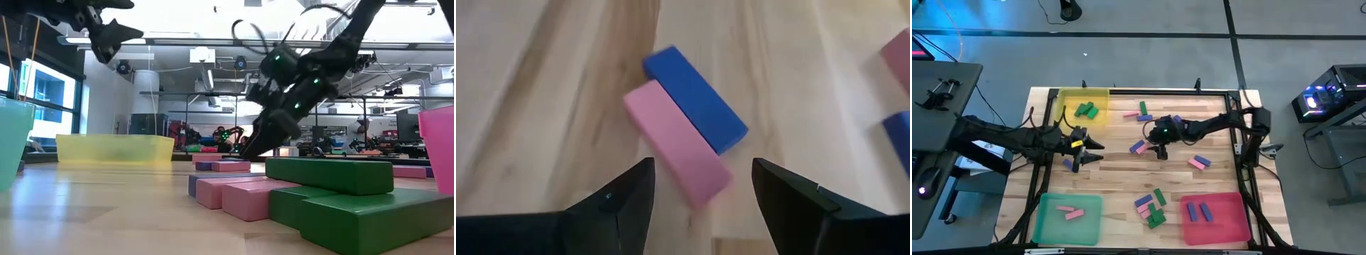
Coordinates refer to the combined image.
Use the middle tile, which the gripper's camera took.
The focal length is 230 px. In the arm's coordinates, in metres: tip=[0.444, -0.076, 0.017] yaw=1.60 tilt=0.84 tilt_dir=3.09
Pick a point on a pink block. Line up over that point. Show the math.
Pink block: pixel (676, 153)
Going straight down, the gripper lands at: (707, 173)
Offset right in the image ≈ -0.016 m
Offset up in the image ≈ 0.009 m
Image right, in the arm's axes = (cos(yaw), sin(yaw)) = (cos(1.60), sin(1.60)) = (-0.029, 1.000)
Image up, in the arm's axes = (-sin(yaw), cos(yaw)) = (-1.000, -0.029)
Move = offset right · image right + offset up · image up = -0.016 · (-0.029, 1.000) + 0.009 · (-1.000, -0.029) = (-0.009, -0.016) m
Target = tip + move = (0.444, -0.076) + (-0.009, -0.016) = (0.435, -0.092) m
Distance to move = √((-0.009)² + (-0.016)²) = 0.018 m
Lined up already (within 0.02 m)? 0.018 < 0.02, so yes
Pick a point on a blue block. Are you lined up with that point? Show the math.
Blue block: pixel (696, 109)
Going straight down, the gripper lands at: (707, 173)
Offset right in the image ≈ -0.006 m
Offset up in the image ≈ 0.036 m
Image right, in the arm's axes = (cos(yaw), sin(yaw)) = (cos(1.60), sin(1.60)) = (-0.029, 1.000)
Image up, in the arm's axes = (-sin(yaw), cos(yaw)) = (-1.000, -0.029)
Move = offset right · image right + offset up · image up = -0.006 · (-0.029, 1.000) + 0.036 · (-1.000, -0.029) = (-0.036, -0.007) m
Target = tip + move = (0.444, -0.076) + (-0.036, -0.007) = (0.408, -0.083) m
Distance to move = √((-0.036)² + (-0.007)²) = 0.037 m
Lined up (within 0.02 m)? 0.037 ≥ 0.02, so no
